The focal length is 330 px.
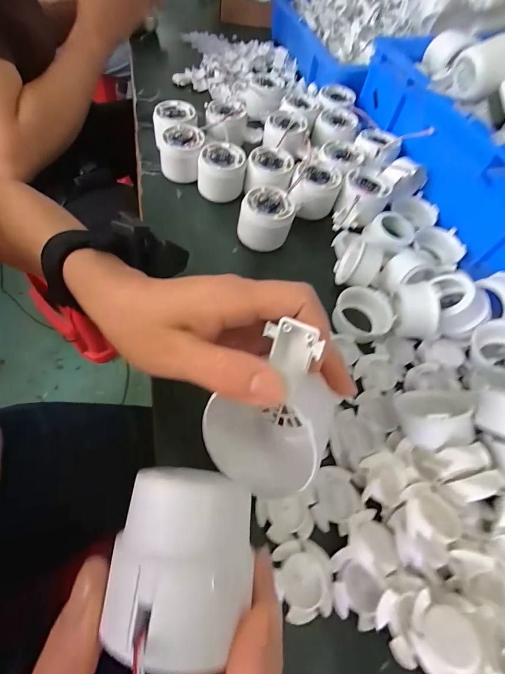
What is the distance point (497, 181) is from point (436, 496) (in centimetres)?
29.4

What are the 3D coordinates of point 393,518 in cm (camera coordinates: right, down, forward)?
(9.7, 12.2, 26.9)

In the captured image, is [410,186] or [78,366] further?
[78,366]

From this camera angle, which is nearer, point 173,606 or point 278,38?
point 173,606

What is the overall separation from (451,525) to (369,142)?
1.347 ft

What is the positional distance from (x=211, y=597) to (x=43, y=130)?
0.598 meters

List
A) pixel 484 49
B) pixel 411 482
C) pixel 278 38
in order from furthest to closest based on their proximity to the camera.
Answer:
pixel 278 38, pixel 484 49, pixel 411 482

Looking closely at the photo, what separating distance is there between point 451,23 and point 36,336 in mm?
1160

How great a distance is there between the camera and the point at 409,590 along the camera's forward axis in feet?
0.804

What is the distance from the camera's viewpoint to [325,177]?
373mm

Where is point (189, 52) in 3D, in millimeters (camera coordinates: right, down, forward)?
(-127, -569, 560)

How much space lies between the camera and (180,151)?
1.173ft

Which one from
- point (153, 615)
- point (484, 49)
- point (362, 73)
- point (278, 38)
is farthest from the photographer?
point (278, 38)

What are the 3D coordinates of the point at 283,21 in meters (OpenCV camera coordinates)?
(0.056, -0.581, 0.520)

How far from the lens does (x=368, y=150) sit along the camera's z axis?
0.404m

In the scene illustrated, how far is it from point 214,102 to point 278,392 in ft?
1.436

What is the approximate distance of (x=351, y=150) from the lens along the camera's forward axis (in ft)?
1.306

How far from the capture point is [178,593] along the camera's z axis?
0.121m

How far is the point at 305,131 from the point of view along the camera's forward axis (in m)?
0.405

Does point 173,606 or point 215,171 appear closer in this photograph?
point 173,606

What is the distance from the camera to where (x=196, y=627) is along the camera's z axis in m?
0.119

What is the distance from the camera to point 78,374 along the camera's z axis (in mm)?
1014

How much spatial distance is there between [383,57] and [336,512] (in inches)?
20.70
